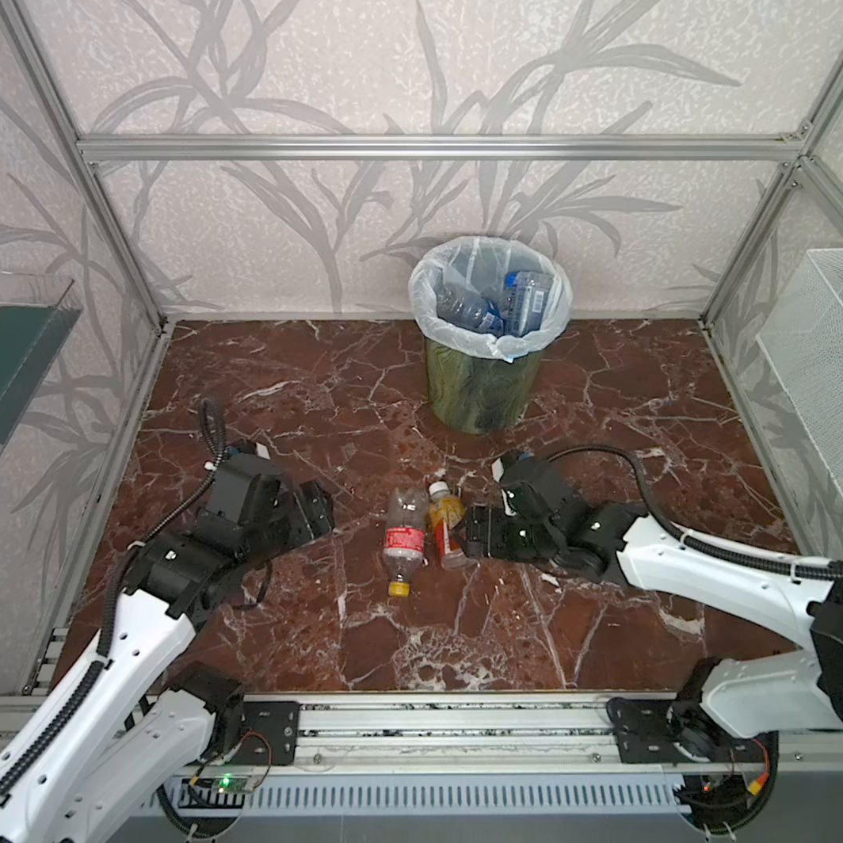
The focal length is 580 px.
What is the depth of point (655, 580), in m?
0.575
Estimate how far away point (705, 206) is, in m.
1.090
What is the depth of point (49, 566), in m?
0.916
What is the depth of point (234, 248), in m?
1.150
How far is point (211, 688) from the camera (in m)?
0.660
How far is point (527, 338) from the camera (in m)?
0.852
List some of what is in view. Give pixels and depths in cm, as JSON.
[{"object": "clear crumpled bottle white cap", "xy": [457, 302], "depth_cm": 97.8}, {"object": "clear ribbed bottle blue cap", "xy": [530, 291], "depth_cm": 91.3}, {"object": "orange drink bottle", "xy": [445, 509], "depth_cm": 89.8}, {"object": "aluminium base rail", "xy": [281, 753], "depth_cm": 73.3}, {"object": "white plastic bin liner", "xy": [488, 257], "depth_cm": 98.8}]
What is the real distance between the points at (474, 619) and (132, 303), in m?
0.901
